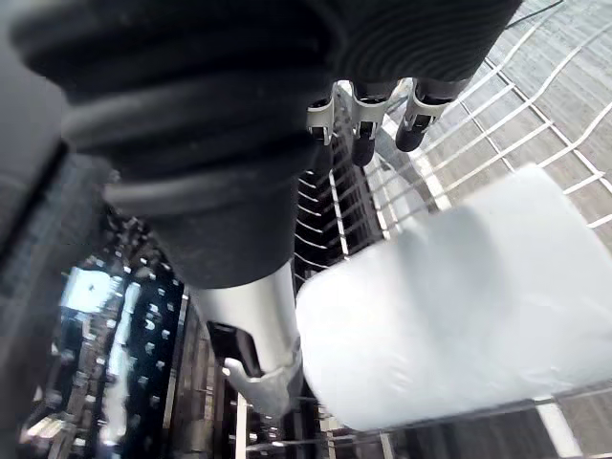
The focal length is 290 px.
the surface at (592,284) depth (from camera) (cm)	7.8
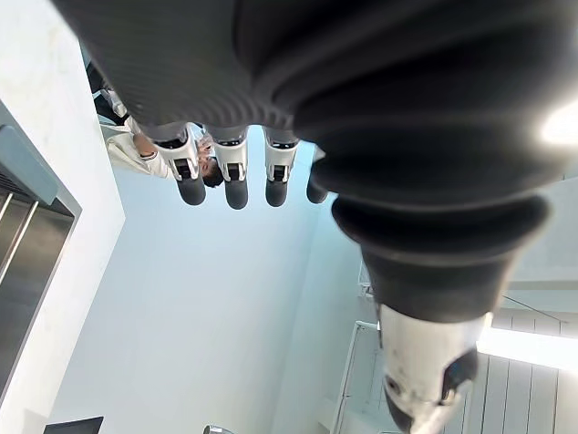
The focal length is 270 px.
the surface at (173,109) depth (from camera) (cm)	8.8
